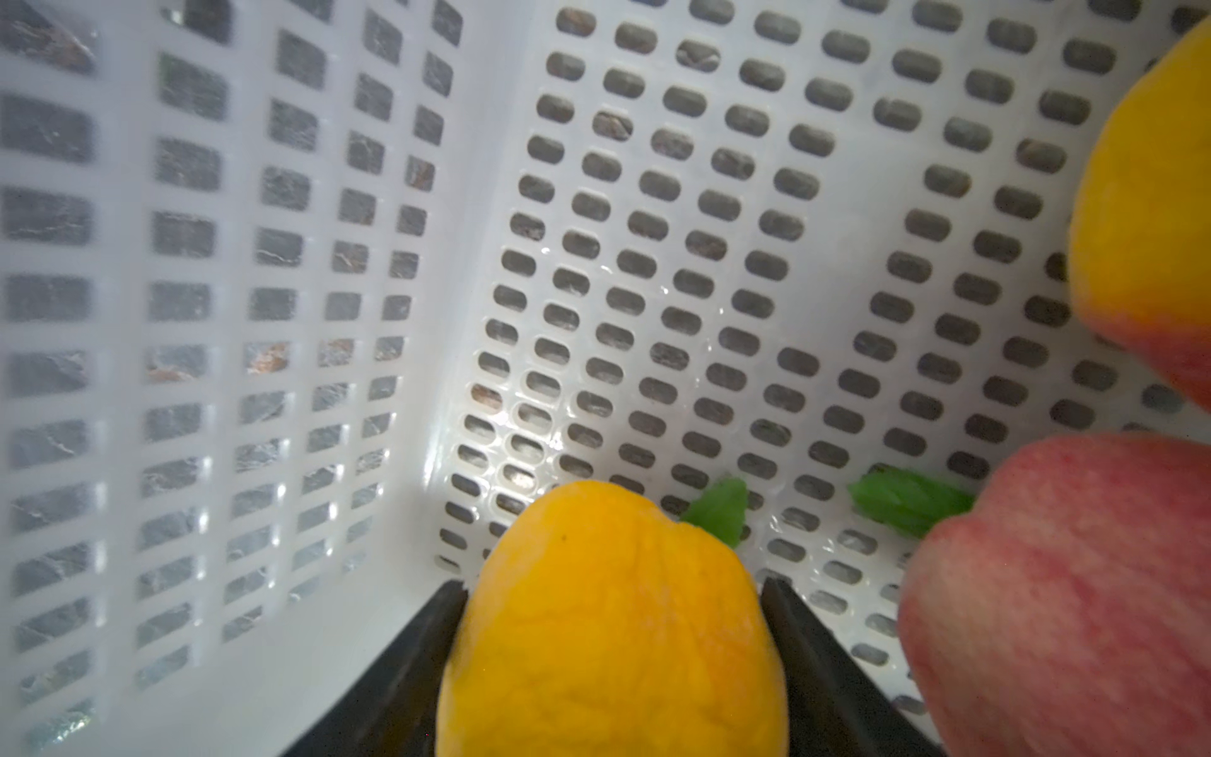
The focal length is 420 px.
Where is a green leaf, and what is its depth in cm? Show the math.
Pixel: (906, 500)
Endpoints: (897, 530), (919, 474)
Span in pixels = √((919 − 897)² + (530 − 474)²) = 60 px
Physical span ≈ 1.4 cm
Distance = focal length × physical span ÷ span in pixels = 420 × 1.4 ÷ 60 = 9.8 cm
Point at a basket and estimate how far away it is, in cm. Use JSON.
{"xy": [418, 258], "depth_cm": 11.3}
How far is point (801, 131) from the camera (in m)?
0.10
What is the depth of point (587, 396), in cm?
12.2
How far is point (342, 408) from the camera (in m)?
0.11
